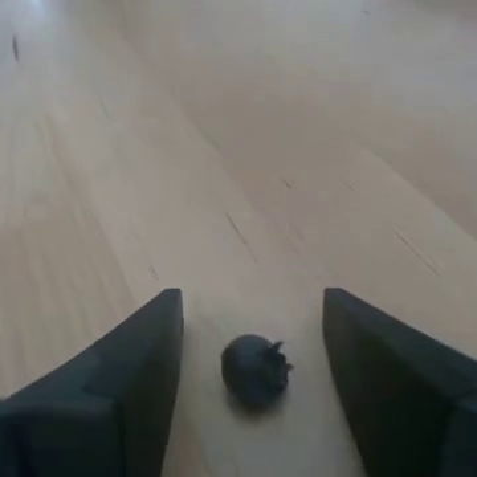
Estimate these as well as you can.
Question: gripper aperture needed for the dark berry? Reply in plain English.
Answer: It measures about 15 millimeters.

Question: So how far away from us is the dark berry in this picture? Reply in plain English.
Answer: Its depth is about 96 millimeters.

